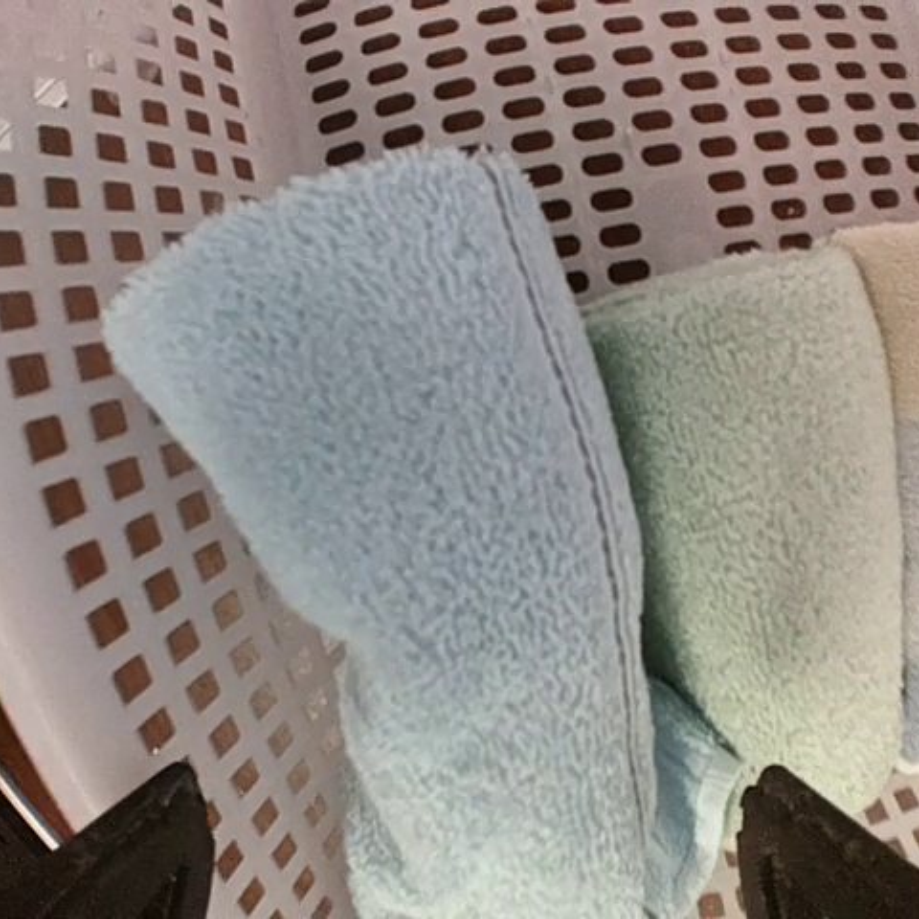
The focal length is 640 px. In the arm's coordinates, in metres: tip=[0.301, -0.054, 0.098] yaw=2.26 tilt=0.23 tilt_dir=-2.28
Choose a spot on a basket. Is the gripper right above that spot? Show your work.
Basket: at (54, 138)
Where the gripper would land: (475, 797)
Offset right in the image ~ -0.076 m
Offset up in the image ~ 0.113 m
Image right, in the arm's axes = (cos(yaw), sin(yaw)) = (cos(2.26), sin(2.26)) = (-0.636, 0.772)
Image up, in the arm's axes = (-sin(yaw), cos(yaw)) = (-0.772, -0.636)
Move = offset right * image right + offset up * image up = -0.076 * (-0.636, 0.772) + 0.113 * (-0.772, -0.636) = (-0.039, -0.131) m
Goal = tip + move = (0.301, -0.054) + (-0.039, -0.131) = (0.262, -0.185) m
Length of the move = sqrt((-0.039)**2 + (-0.131)**2) = 0.137 m
Lined up (within 0.02 m)? 0.137 >= 0.02, so no
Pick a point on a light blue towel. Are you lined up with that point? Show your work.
Light blue towel: at (360, 345)
Where the gripper would land: (475, 797)
Offset right in the image ~ -0.016 m
Offset up in the image ~ 0.072 m
Image right, in the arm's axes = (cos(yaw), sin(yaw)) = (cos(2.26), sin(2.26)) = (-0.636, 0.772)
Image up, in the arm's axes = (-sin(yaw), cos(yaw)) = (-0.772, -0.636)
Move = offset right * image right + offset up * image up = -0.016 * (-0.636, 0.772) + 0.072 * (-0.772, -0.636) = (-0.045, -0.058) m
Goal = tip + move = (0.301, -0.054) + (-0.045, -0.058) = (0.256, -0.112) m
Length of the move = sqrt((-0.045)**2 + (-0.058)**2) = 0.073 m
Lined up (within 0.02 m)? 0.073 >= 0.02, so no
